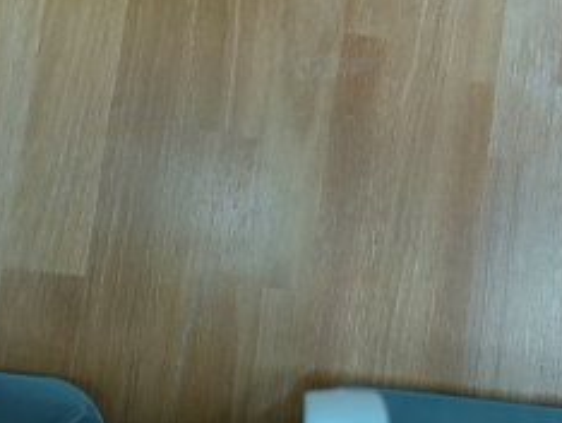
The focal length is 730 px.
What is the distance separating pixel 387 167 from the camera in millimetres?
286

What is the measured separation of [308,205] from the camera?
27.9 centimetres

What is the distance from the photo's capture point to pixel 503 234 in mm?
295

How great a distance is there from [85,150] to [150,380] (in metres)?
0.09

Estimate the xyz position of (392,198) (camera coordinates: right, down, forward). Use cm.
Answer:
(4.4, -0.5, 28.6)

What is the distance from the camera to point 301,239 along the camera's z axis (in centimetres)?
27.7

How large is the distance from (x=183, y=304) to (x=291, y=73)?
96 mm

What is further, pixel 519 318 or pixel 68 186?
pixel 519 318

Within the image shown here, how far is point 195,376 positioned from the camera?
266 millimetres

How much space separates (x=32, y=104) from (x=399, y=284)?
150 millimetres

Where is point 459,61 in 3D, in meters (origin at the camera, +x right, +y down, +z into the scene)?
(0.071, -0.060, 0.295)

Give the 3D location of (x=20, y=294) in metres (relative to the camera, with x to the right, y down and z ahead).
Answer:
(-0.090, 0.029, 0.255)

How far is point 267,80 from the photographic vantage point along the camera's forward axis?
0.913ft

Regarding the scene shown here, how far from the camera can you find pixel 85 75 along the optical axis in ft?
0.87

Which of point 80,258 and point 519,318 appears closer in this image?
point 80,258

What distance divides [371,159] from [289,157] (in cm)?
3.2

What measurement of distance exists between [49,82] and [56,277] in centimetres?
6.8

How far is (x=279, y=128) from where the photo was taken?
0.28m

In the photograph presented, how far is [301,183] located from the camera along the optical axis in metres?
0.28

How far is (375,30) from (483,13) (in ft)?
0.15

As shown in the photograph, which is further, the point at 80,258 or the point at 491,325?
the point at 491,325
